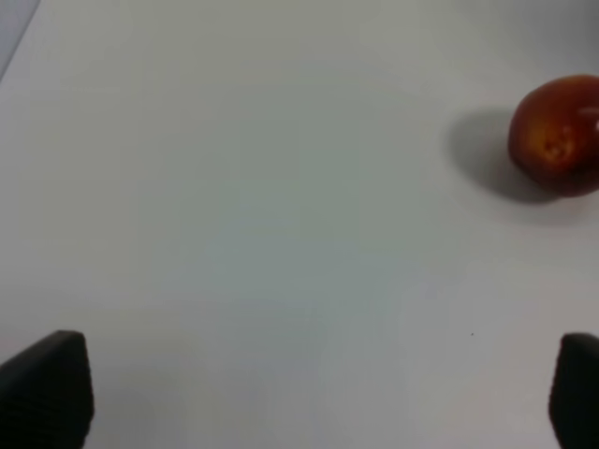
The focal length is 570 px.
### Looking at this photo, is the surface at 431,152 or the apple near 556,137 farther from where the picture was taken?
surface at 431,152

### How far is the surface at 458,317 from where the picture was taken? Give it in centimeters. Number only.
35.1

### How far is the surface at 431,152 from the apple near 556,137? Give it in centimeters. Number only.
8.9

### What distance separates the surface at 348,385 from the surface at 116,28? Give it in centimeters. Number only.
34.8

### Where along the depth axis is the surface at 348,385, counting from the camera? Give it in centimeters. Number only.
32.8

